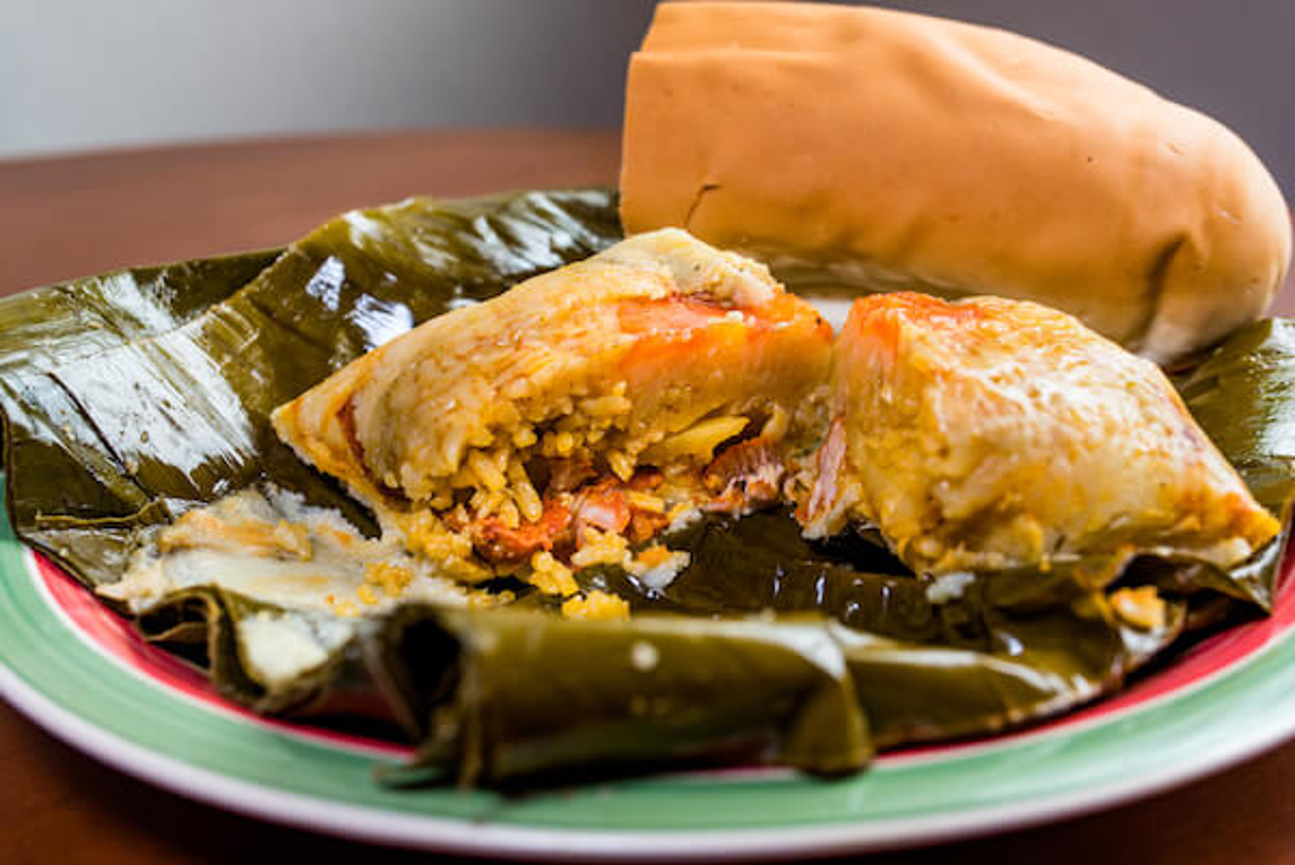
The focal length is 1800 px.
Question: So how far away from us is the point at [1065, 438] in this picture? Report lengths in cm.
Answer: 34.4 centimetres.

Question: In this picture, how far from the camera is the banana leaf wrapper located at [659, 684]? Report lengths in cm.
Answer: 28.3 centimetres.

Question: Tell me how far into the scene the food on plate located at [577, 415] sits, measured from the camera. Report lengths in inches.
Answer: 15.3 inches.

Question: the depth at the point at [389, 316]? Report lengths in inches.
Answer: 18.5 inches.

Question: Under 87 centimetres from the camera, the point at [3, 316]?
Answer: Yes.

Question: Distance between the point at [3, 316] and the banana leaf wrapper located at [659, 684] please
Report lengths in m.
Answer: 0.211 metres.

